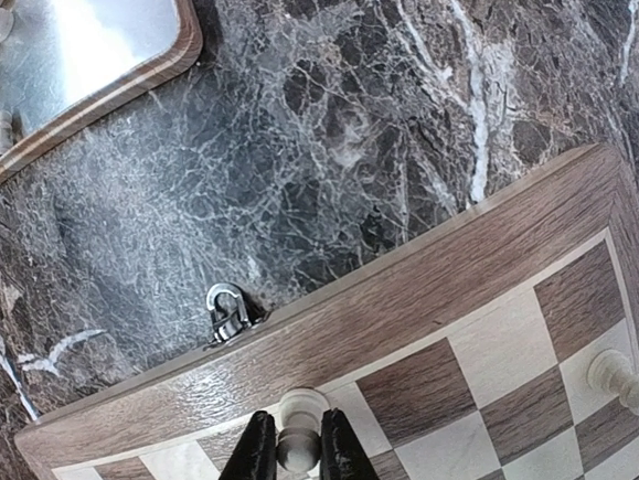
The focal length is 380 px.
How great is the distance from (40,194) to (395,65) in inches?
6.28

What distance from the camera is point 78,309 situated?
14.2 cm

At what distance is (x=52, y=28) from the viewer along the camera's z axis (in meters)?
0.128

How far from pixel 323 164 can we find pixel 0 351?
199 mm

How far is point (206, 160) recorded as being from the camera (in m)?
0.131

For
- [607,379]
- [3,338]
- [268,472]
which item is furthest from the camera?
[3,338]

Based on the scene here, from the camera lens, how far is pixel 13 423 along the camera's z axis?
0.513 feet

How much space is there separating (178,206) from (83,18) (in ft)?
0.338

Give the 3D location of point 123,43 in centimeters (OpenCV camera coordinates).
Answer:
(-8.0, -8.1, 12.7)

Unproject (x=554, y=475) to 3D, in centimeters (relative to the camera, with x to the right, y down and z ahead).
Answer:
(9.2, 9.0, 10.8)

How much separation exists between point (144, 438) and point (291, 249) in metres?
0.092

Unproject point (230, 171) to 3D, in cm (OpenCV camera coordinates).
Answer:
(-3.2, -2.4, 13.1)

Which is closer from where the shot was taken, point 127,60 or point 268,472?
point 268,472

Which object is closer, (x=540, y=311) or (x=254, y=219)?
(x=540, y=311)

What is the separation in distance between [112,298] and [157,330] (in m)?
0.024

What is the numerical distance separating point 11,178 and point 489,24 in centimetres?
22.0

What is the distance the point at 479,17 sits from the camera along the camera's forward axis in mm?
117

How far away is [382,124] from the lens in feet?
0.409

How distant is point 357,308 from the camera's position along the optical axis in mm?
107

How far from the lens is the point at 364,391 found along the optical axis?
0.359 ft

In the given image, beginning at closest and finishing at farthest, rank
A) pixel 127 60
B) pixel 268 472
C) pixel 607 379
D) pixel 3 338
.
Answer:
pixel 268 472 → pixel 607 379 → pixel 127 60 → pixel 3 338

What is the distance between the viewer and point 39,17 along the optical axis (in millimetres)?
128
